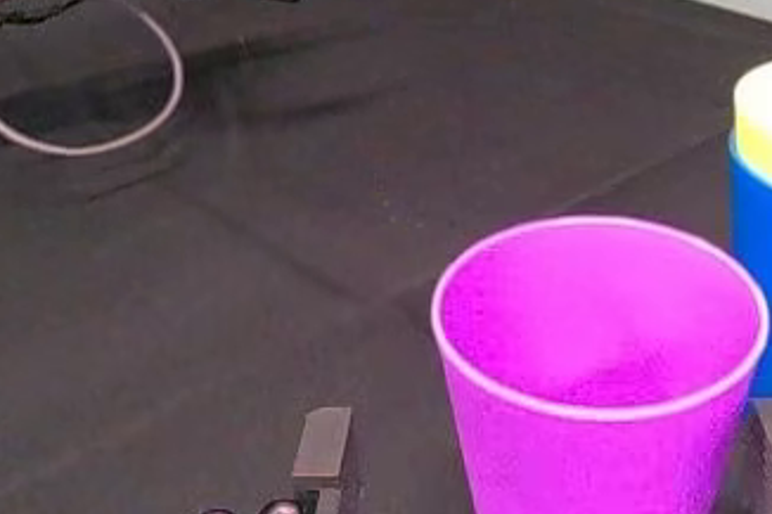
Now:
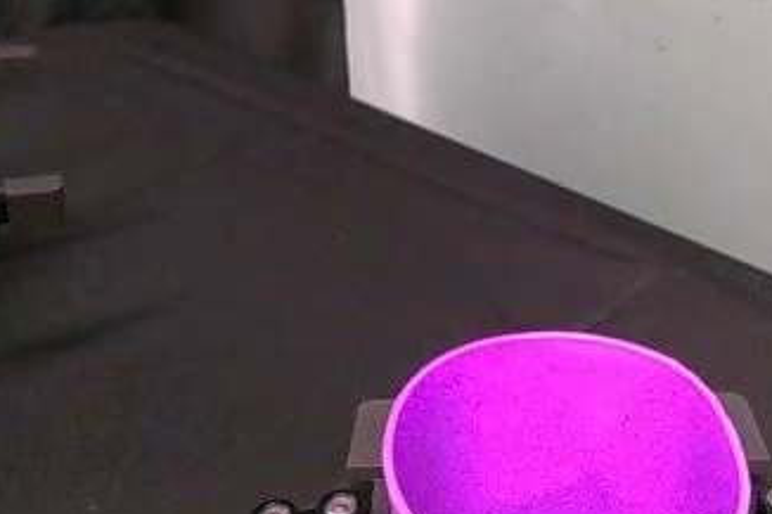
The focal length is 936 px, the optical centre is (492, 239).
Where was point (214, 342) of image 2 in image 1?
[451, 109]
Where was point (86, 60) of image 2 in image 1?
out of view
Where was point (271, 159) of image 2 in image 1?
out of view
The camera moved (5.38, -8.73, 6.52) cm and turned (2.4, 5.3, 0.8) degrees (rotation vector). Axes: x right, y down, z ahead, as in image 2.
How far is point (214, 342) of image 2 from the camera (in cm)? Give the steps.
In image 1: (451, 109)
Lens distortion: small
Without the rotation = (451, 109) rotated by (-2.4, -5.3, -0.8) degrees = (363, 149)
Disparity in y = 149 − 342 = -193 px
Pixels from centre = 149 − 239 = -90 px
Depth = (focal length × move down − pixels from centre × move ahead) ÷ disparity = (936 × (-8.73) − (-90) × 6.52) ÷ (-193) = (-8171.28 − (-586.8)) ÷ (-193) = -7584.48 ÷ (-193) = 39.3 cm
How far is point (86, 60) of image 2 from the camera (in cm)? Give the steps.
In image 1: out of view, so can't triangulate
Depth ≈ 70.5 cm
